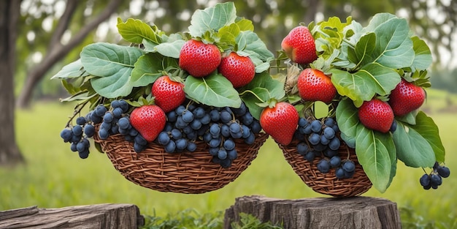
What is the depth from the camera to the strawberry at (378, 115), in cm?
108.1
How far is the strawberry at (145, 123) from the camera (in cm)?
106.0
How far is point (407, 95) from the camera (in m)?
1.101
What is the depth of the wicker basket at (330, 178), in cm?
113.1
